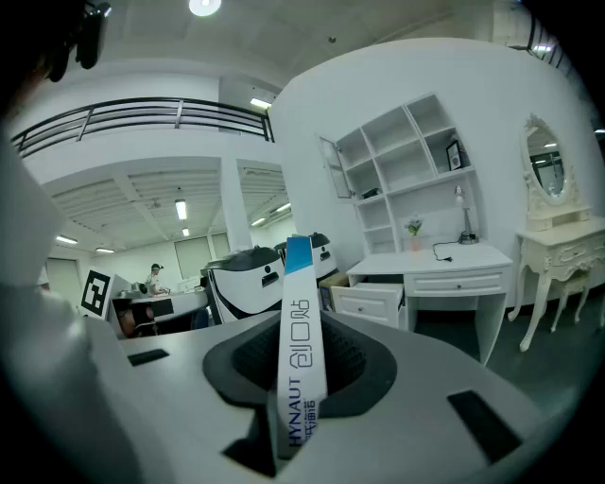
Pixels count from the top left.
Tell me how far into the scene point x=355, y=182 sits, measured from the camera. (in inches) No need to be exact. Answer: I'd estimate 51 inches.
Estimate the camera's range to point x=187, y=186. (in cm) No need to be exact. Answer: Looks like 229 centimeters.
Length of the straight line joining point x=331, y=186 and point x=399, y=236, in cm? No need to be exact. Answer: About 77 centimeters, straight-line.
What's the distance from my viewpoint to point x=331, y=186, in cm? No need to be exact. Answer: Roughly 103 centimeters from the viewpoint.
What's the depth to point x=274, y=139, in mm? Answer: Maybe 2215 millimeters.
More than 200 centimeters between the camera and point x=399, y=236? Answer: No
